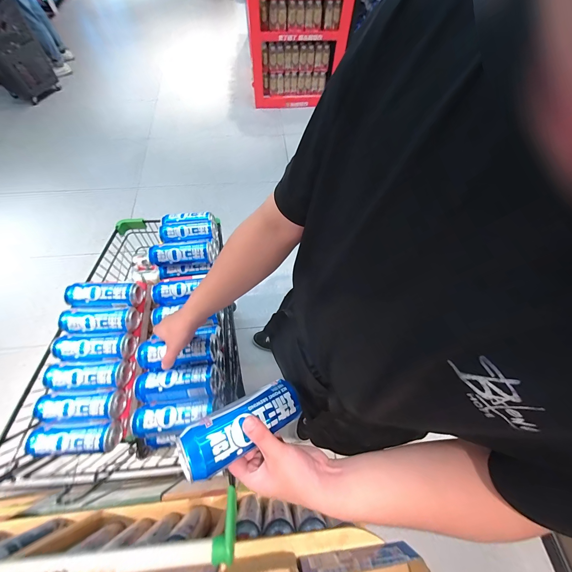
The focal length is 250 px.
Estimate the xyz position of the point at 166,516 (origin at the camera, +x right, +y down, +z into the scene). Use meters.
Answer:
(-0.357, 0.689, 0.756)

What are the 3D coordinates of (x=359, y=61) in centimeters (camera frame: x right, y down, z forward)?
(6.1, -18.5, 20.8)

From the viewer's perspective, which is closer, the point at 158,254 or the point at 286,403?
the point at 286,403

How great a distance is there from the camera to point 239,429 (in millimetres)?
321

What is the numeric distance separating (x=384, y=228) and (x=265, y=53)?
279.0 cm

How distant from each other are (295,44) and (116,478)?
296.5 centimetres

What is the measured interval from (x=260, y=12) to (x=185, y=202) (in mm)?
1638

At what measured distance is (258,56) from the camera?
7.255 ft

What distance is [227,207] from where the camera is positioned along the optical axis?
2.088m

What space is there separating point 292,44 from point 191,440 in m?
2.913

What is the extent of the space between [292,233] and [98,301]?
0.563m

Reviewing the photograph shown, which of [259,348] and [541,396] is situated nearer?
[541,396]

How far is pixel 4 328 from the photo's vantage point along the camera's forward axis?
160.0cm

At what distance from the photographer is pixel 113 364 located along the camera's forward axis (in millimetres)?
600

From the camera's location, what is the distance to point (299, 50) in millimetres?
2173

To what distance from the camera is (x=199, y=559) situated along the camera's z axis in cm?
38.1

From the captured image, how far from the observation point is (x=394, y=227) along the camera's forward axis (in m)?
0.224

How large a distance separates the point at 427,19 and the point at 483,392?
27.7cm

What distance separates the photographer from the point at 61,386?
575 millimetres

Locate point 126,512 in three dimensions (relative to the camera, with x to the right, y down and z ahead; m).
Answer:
(-0.491, 0.694, 0.777)

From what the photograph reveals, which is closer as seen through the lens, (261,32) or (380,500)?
(380,500)

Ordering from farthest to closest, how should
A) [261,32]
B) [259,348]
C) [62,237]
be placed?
[261,32]
[62,237]
[259,348]

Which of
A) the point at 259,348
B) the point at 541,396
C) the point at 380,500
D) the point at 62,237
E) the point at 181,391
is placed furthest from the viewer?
the point at 62,237
